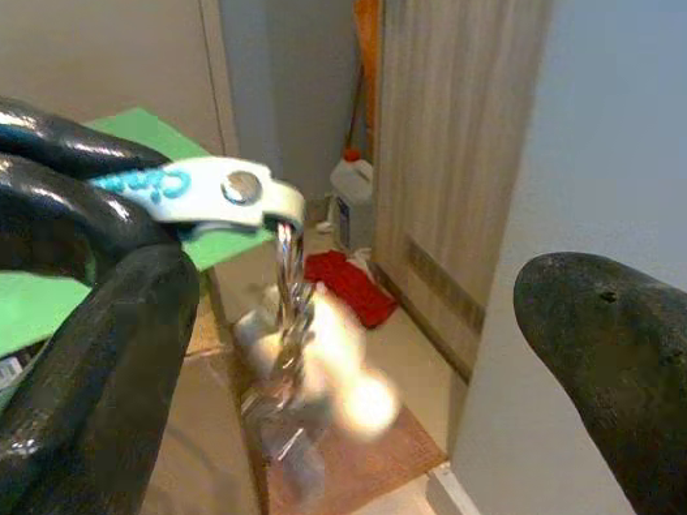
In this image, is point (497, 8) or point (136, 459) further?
point (497, 8)

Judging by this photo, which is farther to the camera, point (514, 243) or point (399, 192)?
point (399, 192)

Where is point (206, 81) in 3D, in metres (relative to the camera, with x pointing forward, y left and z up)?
(1.094, 0.293, 0.375)

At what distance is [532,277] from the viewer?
0.099m

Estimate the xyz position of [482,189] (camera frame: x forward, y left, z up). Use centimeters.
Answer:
(78.2, -20.5, 10.1)

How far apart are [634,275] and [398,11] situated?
2.784 ft

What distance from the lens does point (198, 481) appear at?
60.4 cm

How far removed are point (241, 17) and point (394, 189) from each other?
47.5 centimetres

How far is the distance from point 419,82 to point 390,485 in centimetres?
66.7

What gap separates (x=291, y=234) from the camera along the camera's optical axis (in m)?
0.113

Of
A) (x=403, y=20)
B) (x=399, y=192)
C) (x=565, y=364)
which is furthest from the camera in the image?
(x=399, y=192)

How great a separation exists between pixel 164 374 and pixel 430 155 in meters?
0.825

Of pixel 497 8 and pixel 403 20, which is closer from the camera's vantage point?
pixel 497 8

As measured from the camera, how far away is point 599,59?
39.0 cm

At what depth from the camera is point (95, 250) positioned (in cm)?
10.4

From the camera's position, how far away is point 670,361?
6.8 cm

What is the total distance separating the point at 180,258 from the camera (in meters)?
0.094

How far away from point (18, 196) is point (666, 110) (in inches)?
15.31

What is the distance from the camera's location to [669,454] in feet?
0.228

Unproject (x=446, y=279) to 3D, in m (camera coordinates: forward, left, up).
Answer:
(0.939, -0.180, -0.039)

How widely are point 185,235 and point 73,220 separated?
0.072 feet

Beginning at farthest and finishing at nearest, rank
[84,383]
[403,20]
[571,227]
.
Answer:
[403,20] > [571,227] > [84,383]

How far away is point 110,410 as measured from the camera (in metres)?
0.066
